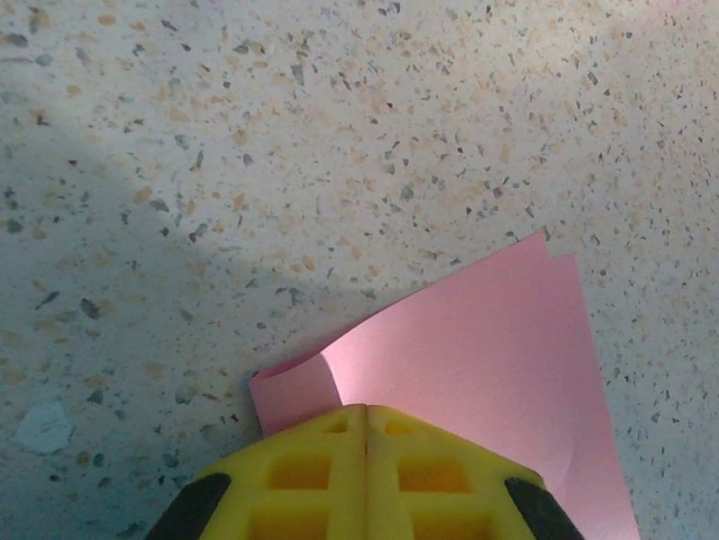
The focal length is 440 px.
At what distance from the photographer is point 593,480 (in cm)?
13.0

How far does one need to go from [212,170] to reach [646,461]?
15.9 cm

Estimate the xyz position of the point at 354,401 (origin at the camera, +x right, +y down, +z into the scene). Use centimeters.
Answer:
(-0.1, 2.9, 9.6)

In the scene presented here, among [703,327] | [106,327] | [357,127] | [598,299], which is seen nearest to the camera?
[106,327]

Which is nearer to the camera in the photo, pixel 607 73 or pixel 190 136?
pixel 190 136

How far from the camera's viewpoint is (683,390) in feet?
0.505

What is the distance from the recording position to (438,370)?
0.106 meters

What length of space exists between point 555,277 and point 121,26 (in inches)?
4.72

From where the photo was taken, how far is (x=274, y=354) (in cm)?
8.8

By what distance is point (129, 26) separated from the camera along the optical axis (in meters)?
0.079

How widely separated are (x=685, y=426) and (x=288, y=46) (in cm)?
17.8

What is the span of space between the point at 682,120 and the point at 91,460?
0.208 metres

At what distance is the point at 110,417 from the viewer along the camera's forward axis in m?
0.075

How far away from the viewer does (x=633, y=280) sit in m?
0.143

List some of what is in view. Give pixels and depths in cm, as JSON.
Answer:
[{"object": "paper", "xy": [483, 360], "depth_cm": 11.2}]

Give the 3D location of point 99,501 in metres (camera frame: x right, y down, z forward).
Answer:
(-0.044, 0.039, 0.073)

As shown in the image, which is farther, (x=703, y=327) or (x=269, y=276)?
(x=703, y=327)

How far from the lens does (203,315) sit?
0.270 ft
